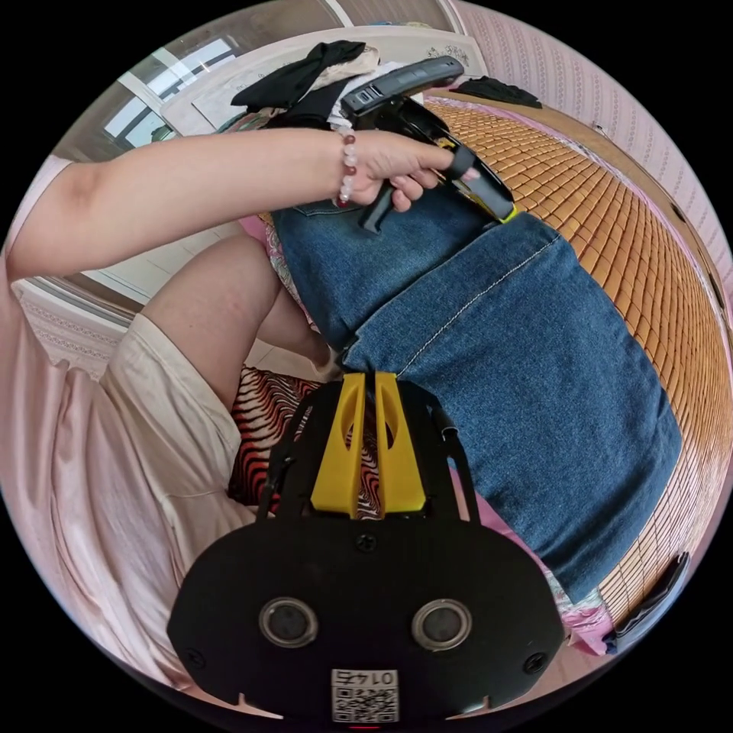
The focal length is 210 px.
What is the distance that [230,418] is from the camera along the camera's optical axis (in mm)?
240

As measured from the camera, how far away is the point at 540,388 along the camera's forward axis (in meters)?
0.148

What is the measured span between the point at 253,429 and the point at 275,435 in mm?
33

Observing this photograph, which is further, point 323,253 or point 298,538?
point 323,253

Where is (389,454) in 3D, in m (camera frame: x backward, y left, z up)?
(-0.073, -0.009, -0.030)

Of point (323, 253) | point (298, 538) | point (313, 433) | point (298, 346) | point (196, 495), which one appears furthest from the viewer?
point (298, 346)

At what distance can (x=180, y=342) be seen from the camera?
8.16 inches

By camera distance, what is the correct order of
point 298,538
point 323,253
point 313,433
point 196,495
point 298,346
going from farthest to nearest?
point 298,346 → point 323,253 → point 196,495 → point 313,433 → point 298,538

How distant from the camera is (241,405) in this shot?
273 mm

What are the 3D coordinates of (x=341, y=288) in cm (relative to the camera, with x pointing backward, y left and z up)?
(-21.8, 2.4, 9.0)

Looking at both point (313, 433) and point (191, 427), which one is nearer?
point (313, 433)

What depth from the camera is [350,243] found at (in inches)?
8.73

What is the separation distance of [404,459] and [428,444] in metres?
0.012

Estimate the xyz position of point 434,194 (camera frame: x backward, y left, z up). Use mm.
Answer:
(-216, -92, 235)

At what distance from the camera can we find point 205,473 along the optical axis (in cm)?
19.1

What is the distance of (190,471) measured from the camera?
0.170 metres

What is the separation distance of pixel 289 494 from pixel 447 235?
271mm

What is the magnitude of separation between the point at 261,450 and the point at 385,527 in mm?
250

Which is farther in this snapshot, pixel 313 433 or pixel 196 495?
pixel 196 495

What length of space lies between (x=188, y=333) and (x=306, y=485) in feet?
0.890

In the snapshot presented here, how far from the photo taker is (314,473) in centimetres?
6.7

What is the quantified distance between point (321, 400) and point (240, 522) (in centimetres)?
20.4

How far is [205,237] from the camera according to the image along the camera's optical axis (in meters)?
0.846
